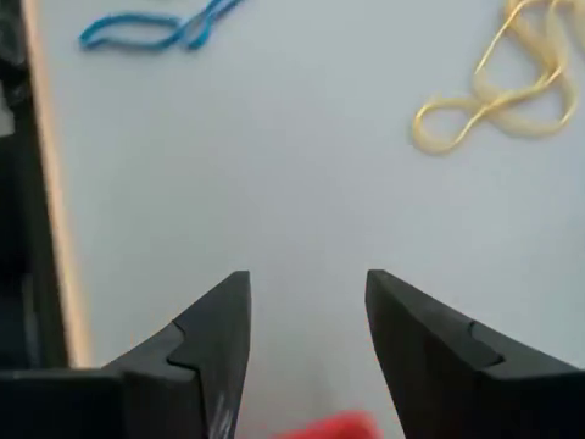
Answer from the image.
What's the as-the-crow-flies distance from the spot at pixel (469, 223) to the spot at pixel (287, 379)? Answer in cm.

Around 12.3 cm, point to point.

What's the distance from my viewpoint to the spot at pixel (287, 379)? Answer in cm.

I'd estimate 19.8 cm.

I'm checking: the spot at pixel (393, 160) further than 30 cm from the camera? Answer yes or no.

No

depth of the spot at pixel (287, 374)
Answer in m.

Estimated at 0.199 m.

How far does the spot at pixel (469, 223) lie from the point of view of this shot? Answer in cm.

I'd estimate 20.9 cm.

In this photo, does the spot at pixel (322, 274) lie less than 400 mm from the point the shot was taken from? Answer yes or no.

Yes

